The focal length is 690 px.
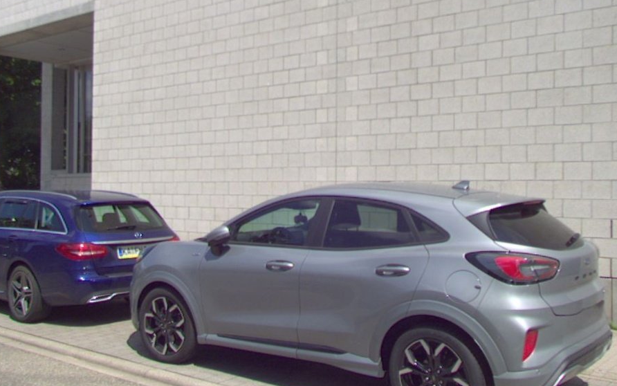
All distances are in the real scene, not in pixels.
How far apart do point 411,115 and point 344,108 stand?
1.02 m

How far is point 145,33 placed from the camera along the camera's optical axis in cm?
1194

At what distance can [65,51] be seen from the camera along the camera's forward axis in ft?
53.1

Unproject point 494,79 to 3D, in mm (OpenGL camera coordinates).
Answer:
(2157, 1292, -8105)

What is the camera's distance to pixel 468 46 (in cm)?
830

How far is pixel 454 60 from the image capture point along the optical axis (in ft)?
27.5

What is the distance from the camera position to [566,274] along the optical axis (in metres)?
4.22

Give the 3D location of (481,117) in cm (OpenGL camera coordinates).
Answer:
(202, 87, -818)

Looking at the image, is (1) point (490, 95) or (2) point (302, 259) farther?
(1) point (490, 95)

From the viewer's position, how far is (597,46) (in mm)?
7425

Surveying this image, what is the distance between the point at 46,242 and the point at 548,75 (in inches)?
229

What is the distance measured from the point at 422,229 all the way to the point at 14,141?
34696mm

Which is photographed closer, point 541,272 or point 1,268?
point 541,272

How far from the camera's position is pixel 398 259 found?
15.1 ft

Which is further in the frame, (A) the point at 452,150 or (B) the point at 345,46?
(B) the point at 345,46

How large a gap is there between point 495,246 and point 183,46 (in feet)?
26.8

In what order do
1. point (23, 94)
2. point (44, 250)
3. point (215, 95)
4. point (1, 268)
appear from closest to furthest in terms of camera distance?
point (44, 250) < point (1, 268) < point (215, 95) < point (23, 94)

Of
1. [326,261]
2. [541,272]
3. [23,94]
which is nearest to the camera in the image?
[541,272]

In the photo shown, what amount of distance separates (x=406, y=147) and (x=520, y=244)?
4.60 m

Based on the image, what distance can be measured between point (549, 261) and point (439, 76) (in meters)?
4.67

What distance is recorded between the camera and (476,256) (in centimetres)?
436

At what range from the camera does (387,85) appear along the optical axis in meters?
8.96

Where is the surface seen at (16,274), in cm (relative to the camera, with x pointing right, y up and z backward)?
(-328, -89, -764)
